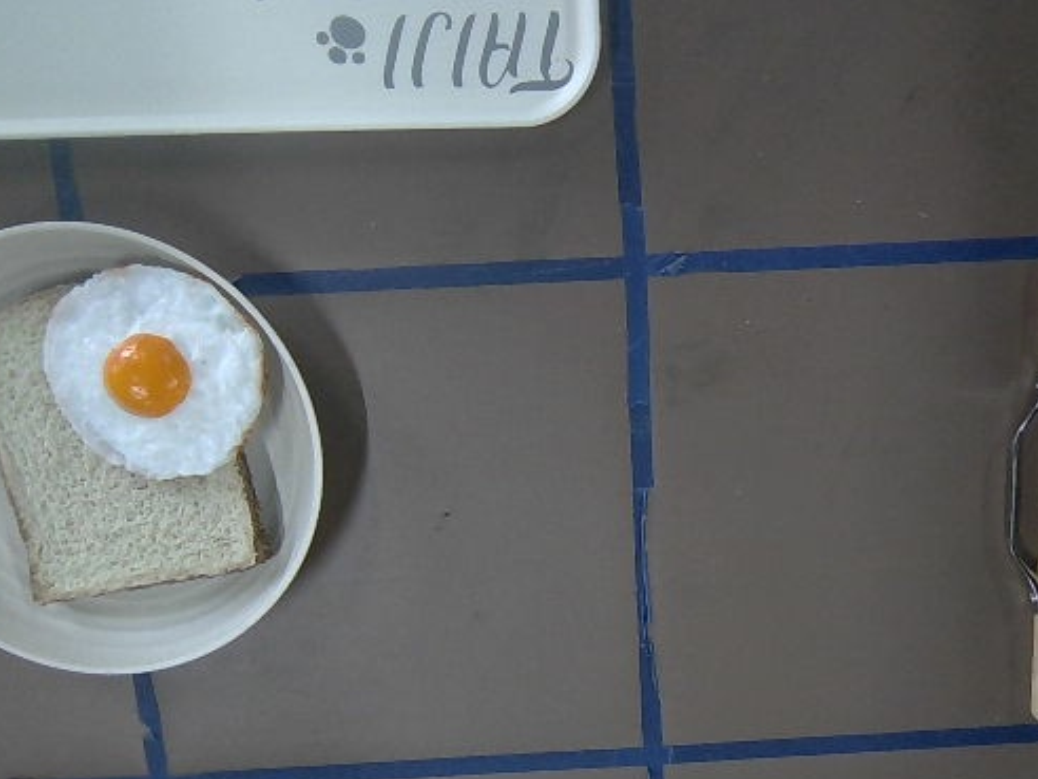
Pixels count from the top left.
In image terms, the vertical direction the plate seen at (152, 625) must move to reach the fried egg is up.
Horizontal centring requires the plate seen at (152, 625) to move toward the right.
